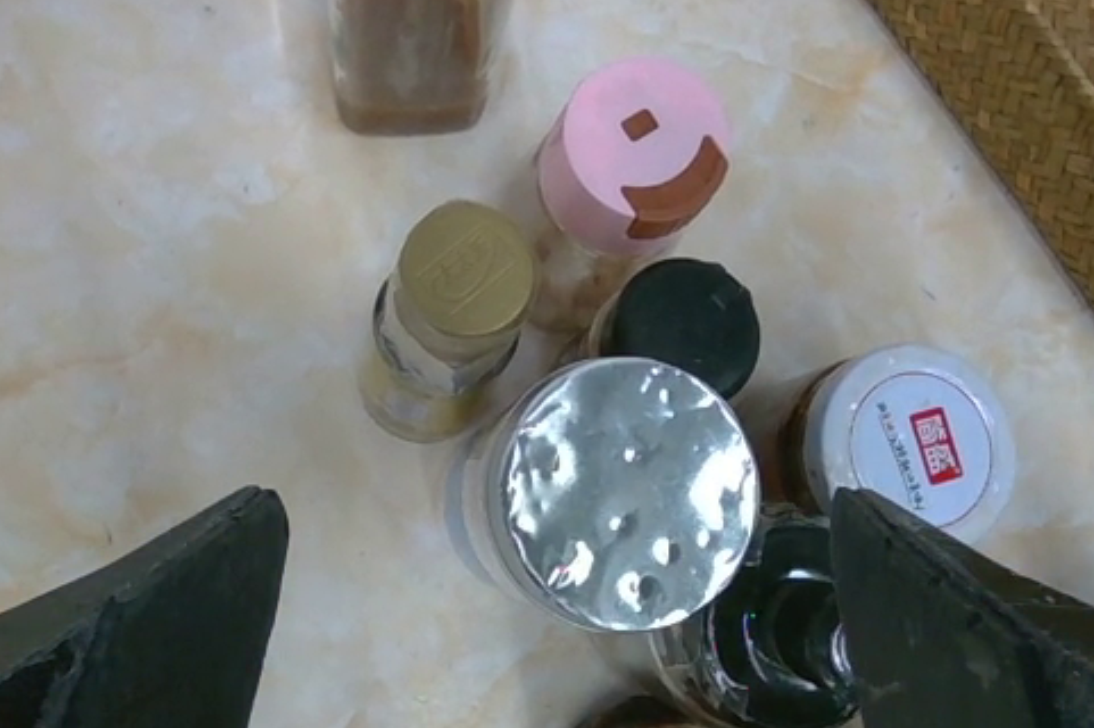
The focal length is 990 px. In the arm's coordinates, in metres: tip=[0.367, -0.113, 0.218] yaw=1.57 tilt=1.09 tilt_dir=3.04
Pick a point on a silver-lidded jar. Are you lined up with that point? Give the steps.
Silver-lidded jar: at (599, 497)
Going straight down, the gripper lands at: (507, 529)
Offset right in the image ≈ 0.018 m
Offset up in the image ≈ 0.007 m
Image right, in the arm's axes = (cos(yaw), sin(yaw)) = (cos(1.57), sin(1.57)) = (0.001, 1.000)
Image up, in the arm's axes = (-sin(yaw), cos(yaw)) = (-1.000, 0.001)
Move = offset right × image right + offset up × image up = 0.018 × (0.001, 1.000) + 0.007 × (-1.000, 0.001) = (-0.007, 0.018) m
Goal = tip + move = (0.367, -0.113) + (-0.007, 0.018) = (0.360, -0.095) m
Distance to move = √((-0.007)² + 0.018²) = 0.019 m
Lined up (within 0.02 m)? 0.019 < 0.02, so yes
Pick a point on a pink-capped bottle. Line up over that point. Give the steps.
Pink-capped bottle: at (633, 155)
Going straight down, the gripper lands at: (507, 529)
Offset right in the image ≈ 0.037 m
Offset up in the image ≈ 0.101 m
Image right, in the arm's axes = (cos(yaw), sin(yaw)) = (cos(1.57), sin(1.57)) = (0.001, 1.000)
Image up, in the arm's axes = (-sin(yaw), cos(yaw)) = (-1.000, 0.001)
Move = offset right × image right + offset up × image up = 0.037 × (0.001, 1.000) + 0.101 × (-1.000, 0.001) = (-0.101, 0.037) m
Goal = tip + move = (0.367, -0.113) + (-0.101, 0.037) = (0.266, -0.076) m
Distance to move = √((-0.101)² + 0.037²) = 0.108 m
Lined up before moving (within 0.02 m)? 0.108 ≥ 0.02, so no
